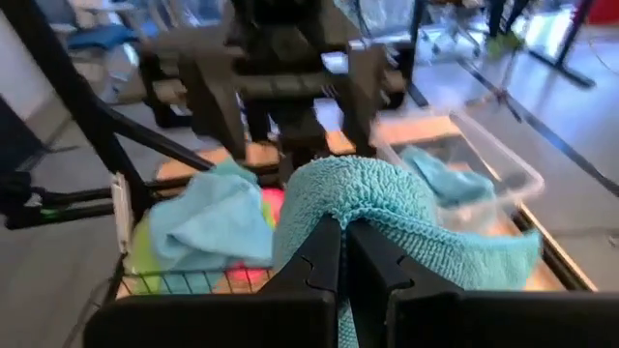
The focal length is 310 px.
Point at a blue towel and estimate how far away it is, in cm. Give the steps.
Location: (211, 232)
Edge pixels: (150, 220), (262, 212)
Size in pixels = sqrt((262 - 150)^2 + (220 - 212)^2) = 112 px
Real size ≈ 19.1 cm
Depth = focal length * real size / size in pixels = 310 * 19.1 / 112 = 52.9 cm
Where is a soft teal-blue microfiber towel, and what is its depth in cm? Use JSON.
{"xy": [349, 188], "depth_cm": 10.7}
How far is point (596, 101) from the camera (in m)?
2.43
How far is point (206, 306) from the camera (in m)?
0.03
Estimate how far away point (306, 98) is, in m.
0.22
